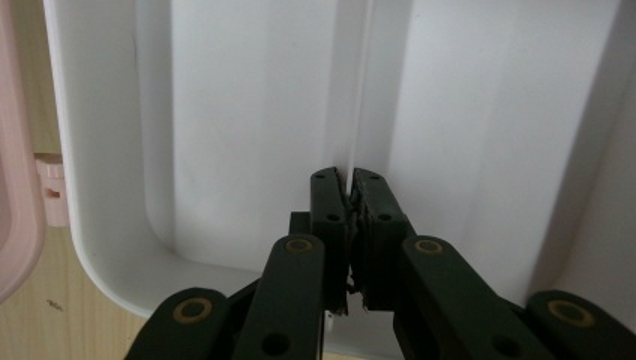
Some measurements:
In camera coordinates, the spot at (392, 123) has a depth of 17 cm.
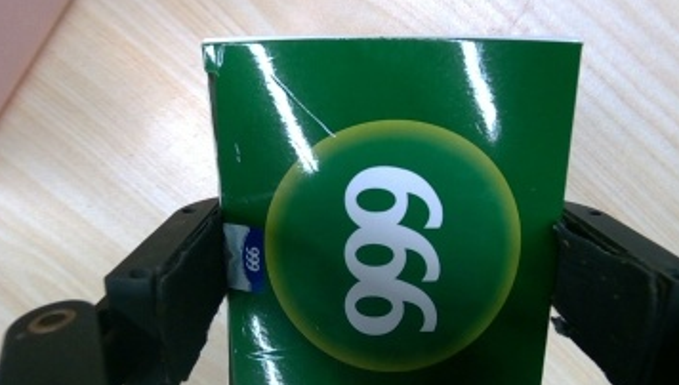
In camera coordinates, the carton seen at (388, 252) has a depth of 8 cm.
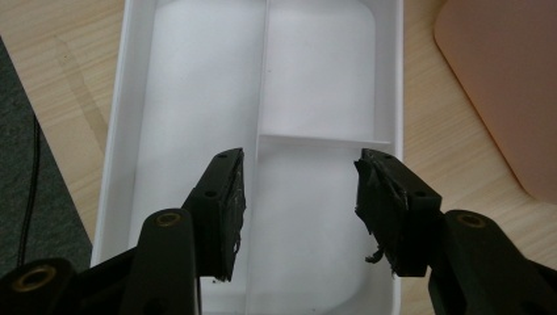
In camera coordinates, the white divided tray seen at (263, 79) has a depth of 18 cm.
